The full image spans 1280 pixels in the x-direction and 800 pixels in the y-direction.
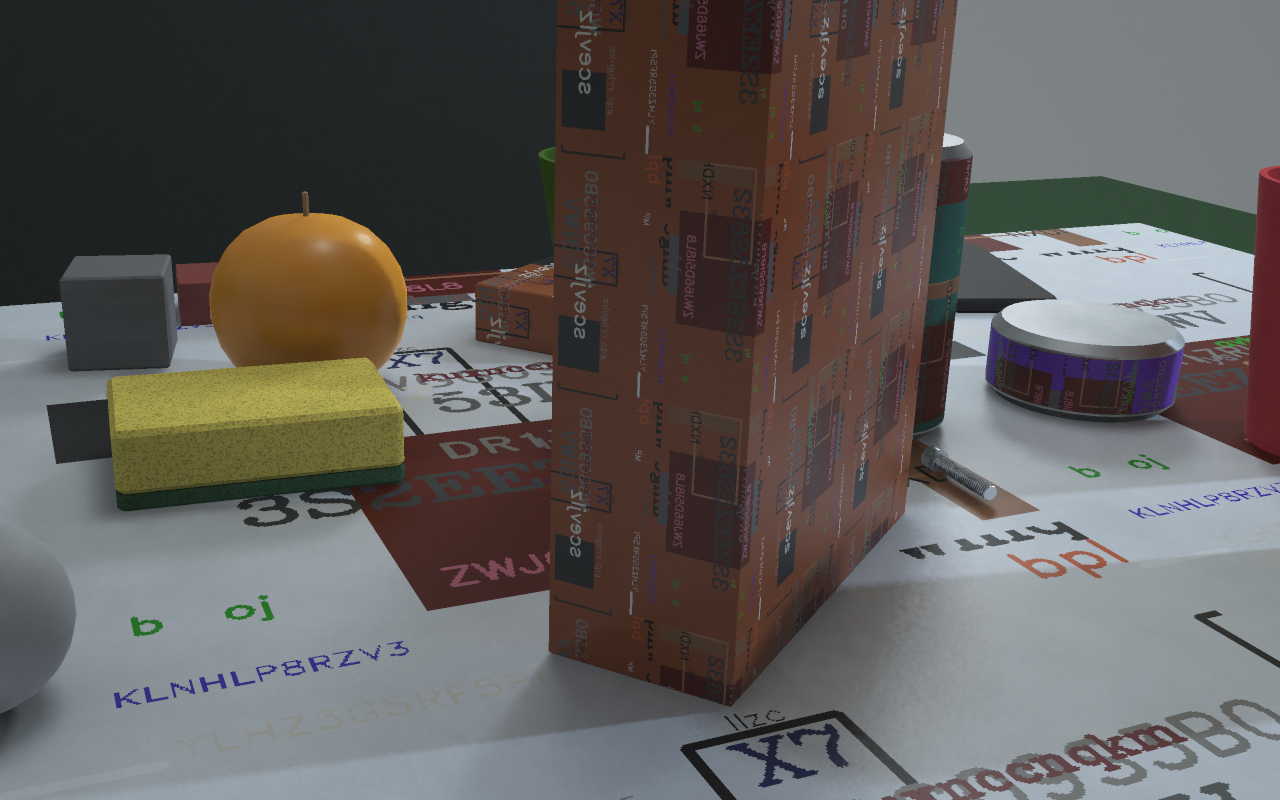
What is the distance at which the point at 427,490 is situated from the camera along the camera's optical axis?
51.6 centimetres

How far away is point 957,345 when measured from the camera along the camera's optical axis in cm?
71.9

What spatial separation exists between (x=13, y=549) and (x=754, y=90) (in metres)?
0.217

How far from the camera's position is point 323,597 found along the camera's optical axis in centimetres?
43.4

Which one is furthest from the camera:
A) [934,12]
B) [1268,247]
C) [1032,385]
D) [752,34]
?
[1032,385]

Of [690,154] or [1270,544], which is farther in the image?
[1270,544]

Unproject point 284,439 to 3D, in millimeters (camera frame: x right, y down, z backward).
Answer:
(-127, 14, -501)

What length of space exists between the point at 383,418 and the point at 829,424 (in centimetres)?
18.0

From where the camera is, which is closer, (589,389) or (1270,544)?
(589,389)

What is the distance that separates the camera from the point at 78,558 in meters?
0.453

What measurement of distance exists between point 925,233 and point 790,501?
0.124m

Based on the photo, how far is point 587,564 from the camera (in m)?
0.389

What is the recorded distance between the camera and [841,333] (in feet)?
1.332

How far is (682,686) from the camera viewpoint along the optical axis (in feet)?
1.266

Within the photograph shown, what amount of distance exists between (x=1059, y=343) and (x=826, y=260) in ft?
0.854

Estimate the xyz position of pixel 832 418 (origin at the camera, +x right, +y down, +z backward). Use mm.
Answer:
(57, 5, -413)

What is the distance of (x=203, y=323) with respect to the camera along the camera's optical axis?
708 millimetres
